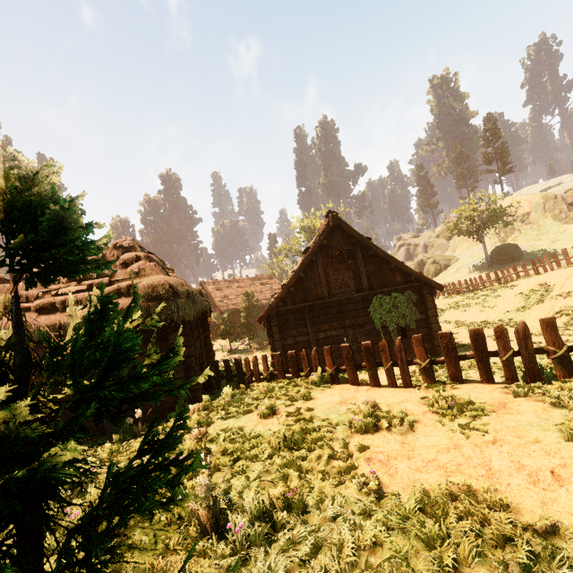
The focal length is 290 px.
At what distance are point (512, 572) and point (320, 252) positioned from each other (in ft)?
43.2

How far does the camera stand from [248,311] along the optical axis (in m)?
38.1

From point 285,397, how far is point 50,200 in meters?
6.90

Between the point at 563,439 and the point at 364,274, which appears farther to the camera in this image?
the point at 364,274

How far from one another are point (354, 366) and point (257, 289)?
34.8m

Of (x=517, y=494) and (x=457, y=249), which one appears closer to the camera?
(x=517, y=494)

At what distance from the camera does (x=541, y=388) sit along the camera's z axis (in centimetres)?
554

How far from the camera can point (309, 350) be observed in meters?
14.2

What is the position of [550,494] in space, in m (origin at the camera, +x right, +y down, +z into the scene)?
(2.85, 2.25, 3.09)

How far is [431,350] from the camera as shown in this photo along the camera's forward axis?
46.6 feet

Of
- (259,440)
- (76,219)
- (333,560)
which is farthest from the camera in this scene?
(259,440)

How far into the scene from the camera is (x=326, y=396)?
7.26 meters

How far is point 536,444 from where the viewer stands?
12.7 ft

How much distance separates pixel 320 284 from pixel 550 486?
1188 centimetres

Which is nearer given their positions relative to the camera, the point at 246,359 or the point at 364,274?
the point at 246,359

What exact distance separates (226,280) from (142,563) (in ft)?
127

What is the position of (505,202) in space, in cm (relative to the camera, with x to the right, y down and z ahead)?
(3923, -1500, 5134)

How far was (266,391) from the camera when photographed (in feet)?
26.5

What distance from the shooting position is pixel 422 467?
3893 millimetres

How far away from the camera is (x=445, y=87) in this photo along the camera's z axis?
7738cm

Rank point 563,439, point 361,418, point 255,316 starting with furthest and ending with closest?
point 255,316 → point 361,418 → point 563,439

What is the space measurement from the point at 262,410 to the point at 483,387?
4833 mm

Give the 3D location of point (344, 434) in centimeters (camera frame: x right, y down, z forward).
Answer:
(102, 262, 507)
